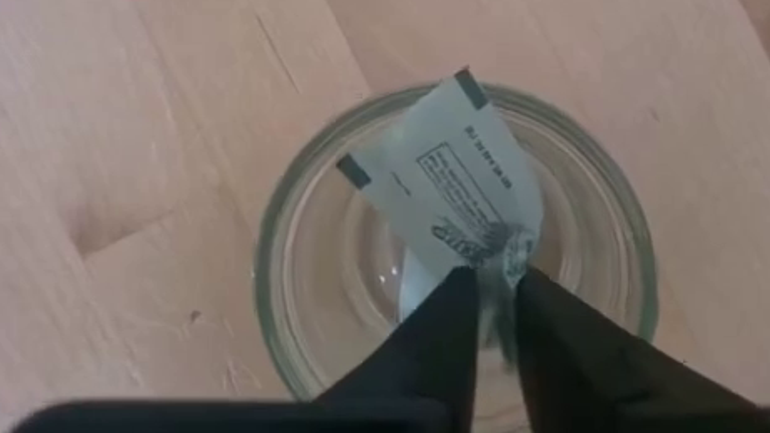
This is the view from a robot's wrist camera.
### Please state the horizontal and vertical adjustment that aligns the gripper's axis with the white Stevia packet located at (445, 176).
Left 1.0 cm and up 2.5 cm.

